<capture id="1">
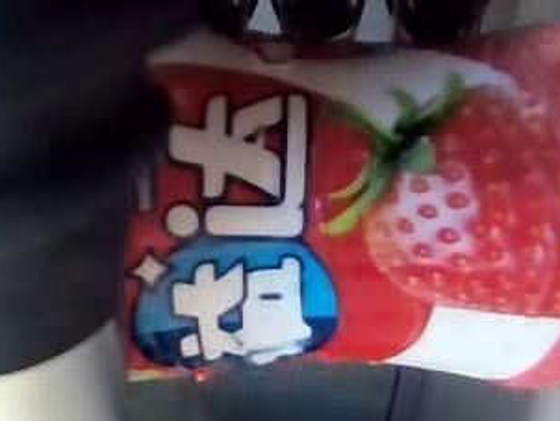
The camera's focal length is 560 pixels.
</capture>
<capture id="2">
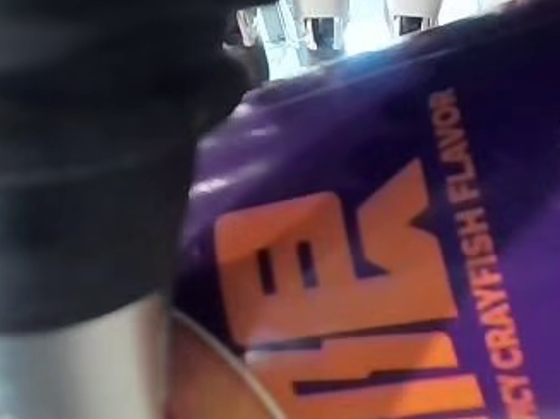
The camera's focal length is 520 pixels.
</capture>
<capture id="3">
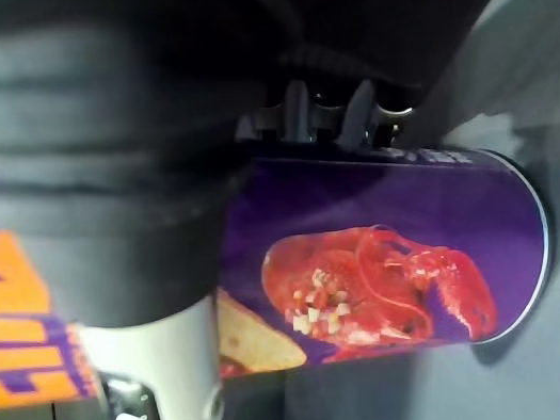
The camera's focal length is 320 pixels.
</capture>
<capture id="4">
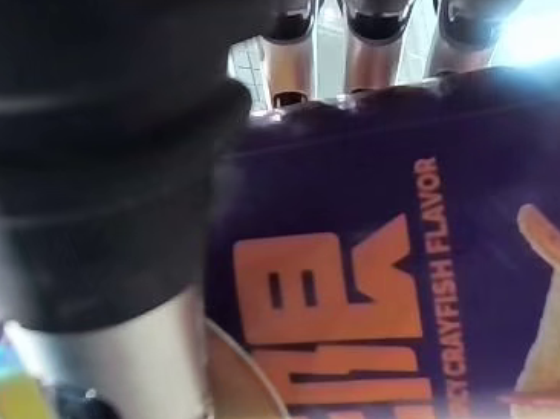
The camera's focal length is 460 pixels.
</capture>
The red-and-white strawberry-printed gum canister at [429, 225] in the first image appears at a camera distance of 8 cm.
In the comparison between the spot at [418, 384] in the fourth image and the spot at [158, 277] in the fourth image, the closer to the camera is the spot at [158, 277] in the fourth image.
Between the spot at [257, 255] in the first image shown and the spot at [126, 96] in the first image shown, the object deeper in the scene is the spot at [257, 255] in the first image shown.
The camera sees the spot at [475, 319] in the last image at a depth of 8 cm.
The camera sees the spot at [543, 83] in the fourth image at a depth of 8 cm.
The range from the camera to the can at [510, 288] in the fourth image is 8 cm.
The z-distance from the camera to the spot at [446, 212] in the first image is 8 cm.
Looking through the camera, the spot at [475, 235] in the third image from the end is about 8 cm away.
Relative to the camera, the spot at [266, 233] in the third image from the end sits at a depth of 9 cm.
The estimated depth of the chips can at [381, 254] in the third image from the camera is 9 cm.
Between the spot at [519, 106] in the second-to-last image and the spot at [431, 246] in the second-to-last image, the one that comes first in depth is the spot at [431, 246] in the second-to-last image.
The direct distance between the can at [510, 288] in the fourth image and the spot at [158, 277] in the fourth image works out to 6 cm.
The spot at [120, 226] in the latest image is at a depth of 6 cm.
